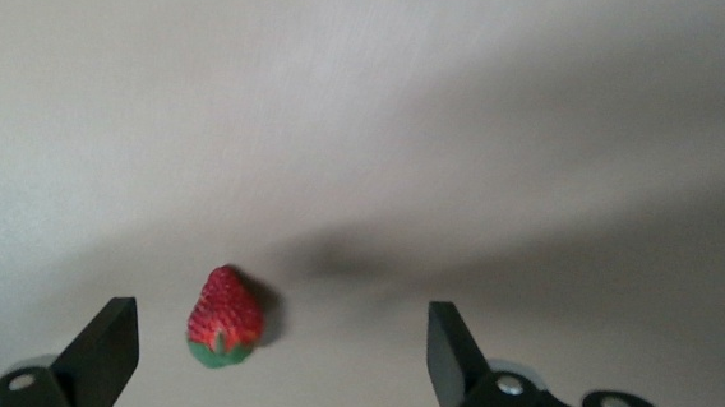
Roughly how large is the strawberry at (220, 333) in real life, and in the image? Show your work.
Actual size ≈ 3.8 cm
Endpoints: (205, 364), (244, 286)
Size in pixels = √((244 − 205)² + (364 − 286)²) = 87 px
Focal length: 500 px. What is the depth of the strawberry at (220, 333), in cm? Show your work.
Distance = focal length × actual size / size in pixels = 500 × 3.8 / 87 = 21.8 cm
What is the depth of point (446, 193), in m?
0.186
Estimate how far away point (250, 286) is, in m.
0.226
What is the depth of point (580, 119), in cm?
16.6
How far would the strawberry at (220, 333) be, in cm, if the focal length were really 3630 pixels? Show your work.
Distance = focal length × actual size / size in pixels = 3630 × 3.8 / 87 = 158.6 cm
